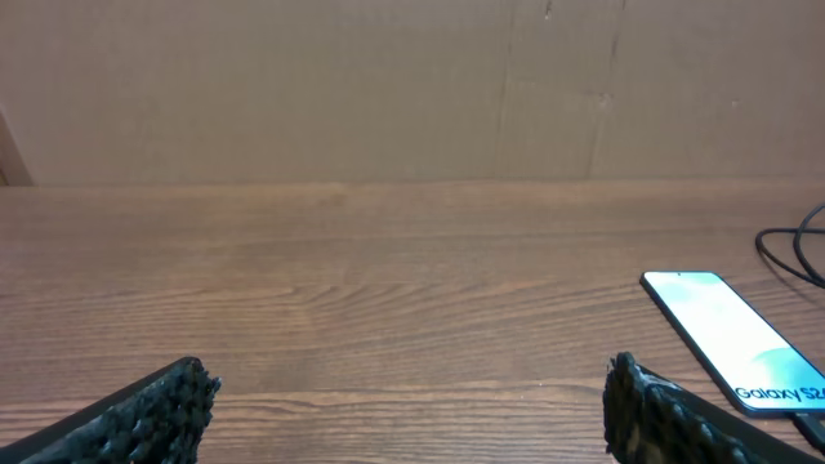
Lining up the fingers on the phone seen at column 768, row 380 means moving them 0.25 metres to the right and 0.15 metres down.
Ignoring sideways offset, the phone is ahead of the fingertips along the approach axis by 0.15 metres.
